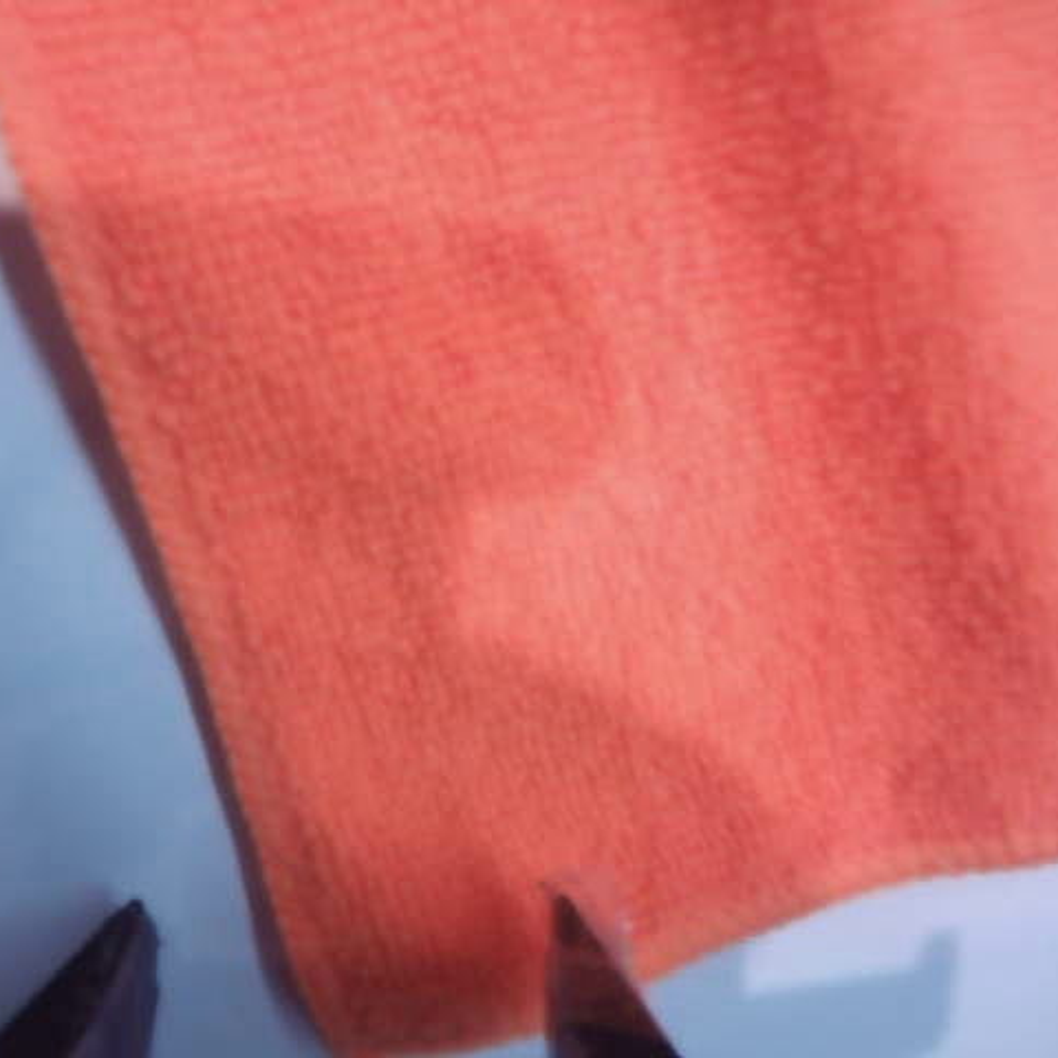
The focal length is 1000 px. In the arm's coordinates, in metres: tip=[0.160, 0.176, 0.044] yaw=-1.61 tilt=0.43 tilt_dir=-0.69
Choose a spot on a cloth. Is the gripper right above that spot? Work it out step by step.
Cloth: pixel (616, 488)
Where the gripper would land: (342, 862)
Error right in the image ≈ 0.029 m
Error up in the image ≈ 0.039 m
Image right, in the arm's axes = (cos(yaw), sin(yaw)) = (cos(-1.61), sin(-1.61)) = (-0.039, -0.999)
Image up, in the arm's axes = (-sin(yaw), cos(yaw)) = (0.999, -0.039)
Move = error right × image right + error up × image up = 0.029 × (-0.039, -0.999) + 0.039 × (0.999, -0.039) = (0.038, -0.030) m
New position = tip + move = (0.160, 0.176) + (0.038, -0.030) = (0.198, 0.146) m
Length of the move = √(0.038² + (-0.030)²) = 0.048 m
Lined up (within 0.02 m)? 0.048 ≥ 0.02, so no
